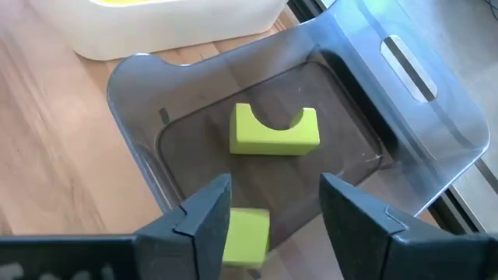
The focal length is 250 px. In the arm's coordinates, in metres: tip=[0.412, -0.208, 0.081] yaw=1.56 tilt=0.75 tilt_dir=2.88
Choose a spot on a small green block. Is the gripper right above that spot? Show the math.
Small green block: at (247, 222)
Where the gripper would land: (241, 206)
Error right in the picture ≈ -0.002 m
Error up in the picture ≈ -0.013 m
Picture right, in the arm's axes = (cos(yaw), sin(yaw)) = (cos(1.56), sin(1.56)) = (0.011, 1.000)
Picture up, in the arm's axes = (-sin(yaw), cos(yaw)) = (-1.000, 0.011)
Move = error right × picture right + error up × picture up = -0.002 × (0.011, 1.000) + (-0.013) × (-1.000, 0.011) = (0.013, -0.002) m
Goal = tip + move = (0.412, -0.208) + (0.013, -0.002) = (0.425, -0.210) m
Length of the move = √(0.013² + (-0.002)²) = 0.013 m
Lined up (within 0.02 m)? 0.013 < 0.02, so yes
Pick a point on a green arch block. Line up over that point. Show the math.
Green arch block: at (275, 134)
Where the gripper would land: (241, 206)
Error right in the picture ≈ 0.016 m
Error up in the picture ≈ 0.046 m
Picture right, in the arm's axes = (cos(yaw), sin(yaw)) = (cos(1.56), sin(1.56)) = (0.011, 1.000)
Picture up, in the arm's axes = (-sin(yaw), cos(yaw)) = (-1.000, 0.011)
Move = error right × picture right + error up × picture up = 0.016 × (0.011, 1.000) + 0.046 × (-1.000, 0.011) = (-0.046, 0.017) m
Goal = tip + move = (0.412, -0.208) + (-0.046, 0.017) = (0.366, -0.191) m
Length of the move = √((-0.046)² + 0.017²) = 0.049 m
Already lined up (within 0.02 m)? 0.049 ≥ 0.02, so no
